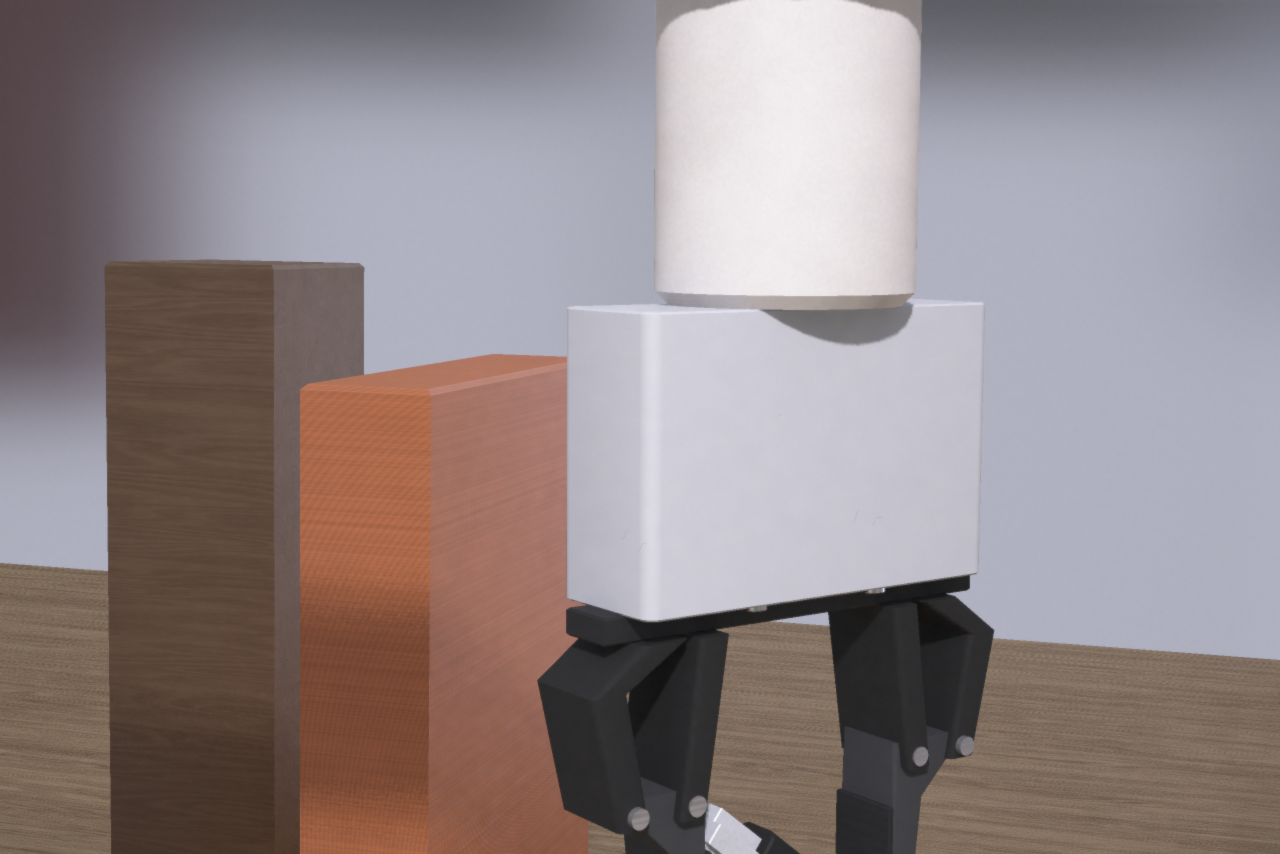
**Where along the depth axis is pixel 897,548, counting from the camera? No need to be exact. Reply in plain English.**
Roughly 0.4 m.

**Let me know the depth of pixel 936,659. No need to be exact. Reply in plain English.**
Roughly 0.4 m.

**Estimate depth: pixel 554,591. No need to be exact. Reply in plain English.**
1.6 m.

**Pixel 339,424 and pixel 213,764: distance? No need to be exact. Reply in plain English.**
0.6 m or so.

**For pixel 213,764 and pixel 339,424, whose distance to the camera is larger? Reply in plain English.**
My answer is pixel 213,764.

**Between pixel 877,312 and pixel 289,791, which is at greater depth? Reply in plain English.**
Looks like pixel 289,791.

